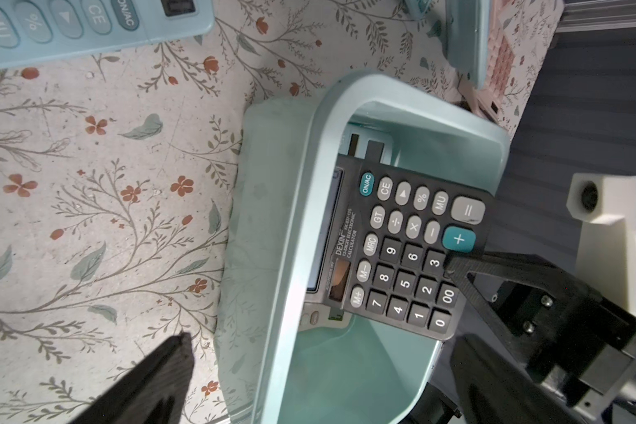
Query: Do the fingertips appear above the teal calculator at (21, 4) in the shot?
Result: no
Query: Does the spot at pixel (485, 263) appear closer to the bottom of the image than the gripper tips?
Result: no
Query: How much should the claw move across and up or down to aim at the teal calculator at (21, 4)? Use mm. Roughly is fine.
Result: left: 148 mm / up: 104 mm
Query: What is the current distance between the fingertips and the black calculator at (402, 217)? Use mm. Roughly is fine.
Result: 138 mm
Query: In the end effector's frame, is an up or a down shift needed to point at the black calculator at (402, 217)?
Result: down
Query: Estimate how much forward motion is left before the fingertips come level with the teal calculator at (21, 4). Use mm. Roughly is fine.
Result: 100 mm
